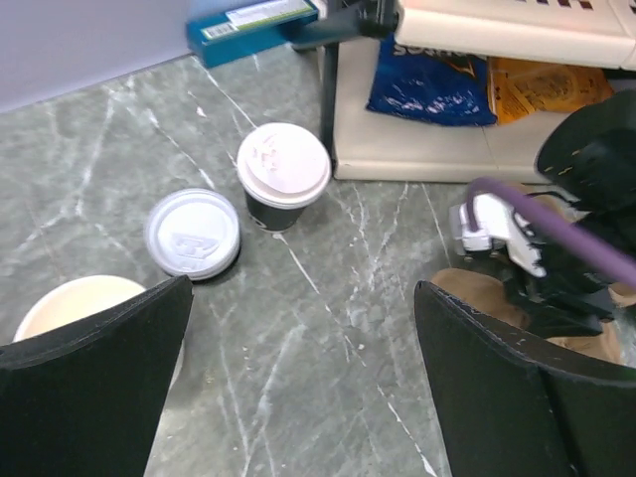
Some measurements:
Depth-wise, along the approach, the cup at (283, 164) lies in front of the fingers by 20.9 cm.
The left-right offset of the cup at (283, 164) with respect to the end effector is 2.8 cm left.
